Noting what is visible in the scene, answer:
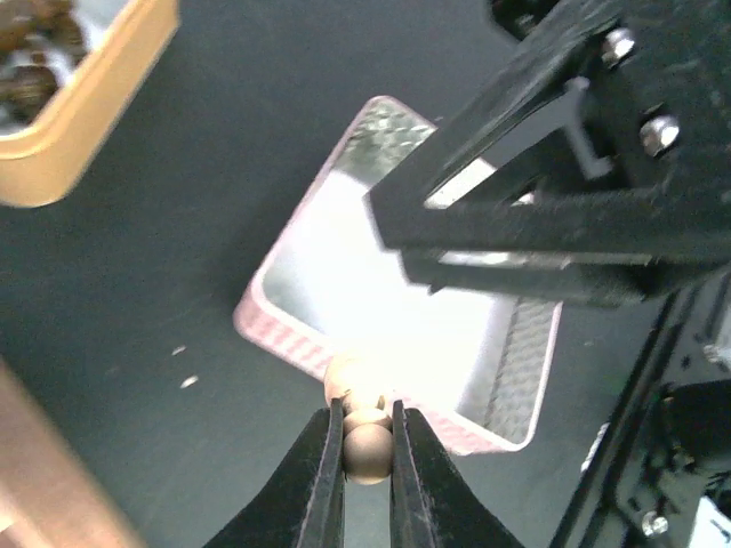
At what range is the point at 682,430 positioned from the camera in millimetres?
325

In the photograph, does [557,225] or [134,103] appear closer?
[557,225]

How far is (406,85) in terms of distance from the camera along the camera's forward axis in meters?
0.38

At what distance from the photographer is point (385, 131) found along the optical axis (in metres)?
0.29

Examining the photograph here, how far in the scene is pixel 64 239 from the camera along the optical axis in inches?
9.01

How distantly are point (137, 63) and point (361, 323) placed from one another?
20.3 centimetres

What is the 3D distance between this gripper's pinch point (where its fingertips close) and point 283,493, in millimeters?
39

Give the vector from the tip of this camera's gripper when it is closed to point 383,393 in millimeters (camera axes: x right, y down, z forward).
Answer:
(3, -8, 3)

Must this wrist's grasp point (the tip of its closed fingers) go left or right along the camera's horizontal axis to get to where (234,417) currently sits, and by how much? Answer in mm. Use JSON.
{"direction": "left", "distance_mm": 69}

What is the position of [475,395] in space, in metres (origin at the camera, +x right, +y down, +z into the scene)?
(0.070, 0.077, 0.290)

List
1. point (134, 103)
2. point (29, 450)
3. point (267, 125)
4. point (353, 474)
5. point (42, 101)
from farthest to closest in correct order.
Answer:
point (267, 125)
point (134, 103)
point (42, 101)
point (29, 450)
point (353, 474)

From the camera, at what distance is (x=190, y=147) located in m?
0.28

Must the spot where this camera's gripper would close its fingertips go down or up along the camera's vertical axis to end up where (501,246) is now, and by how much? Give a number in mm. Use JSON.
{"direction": "up", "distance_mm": 40}

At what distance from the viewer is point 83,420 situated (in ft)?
0.67

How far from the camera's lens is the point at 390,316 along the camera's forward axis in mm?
287

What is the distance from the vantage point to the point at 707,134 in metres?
0.08

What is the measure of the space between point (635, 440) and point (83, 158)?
402 mm

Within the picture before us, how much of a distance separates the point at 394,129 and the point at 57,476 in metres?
0.25

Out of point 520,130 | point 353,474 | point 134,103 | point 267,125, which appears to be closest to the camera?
point 353,474

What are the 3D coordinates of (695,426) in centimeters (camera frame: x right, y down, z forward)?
(23.5, 10.7, 31.8)

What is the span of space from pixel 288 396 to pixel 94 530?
0.336 ft

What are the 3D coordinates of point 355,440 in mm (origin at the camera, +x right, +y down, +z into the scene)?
(-2, 30, 82)

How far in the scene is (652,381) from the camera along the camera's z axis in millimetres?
359

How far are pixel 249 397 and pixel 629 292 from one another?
18.5 centimetres

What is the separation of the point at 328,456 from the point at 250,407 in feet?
0.59

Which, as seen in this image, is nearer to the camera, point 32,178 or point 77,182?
point 32,178
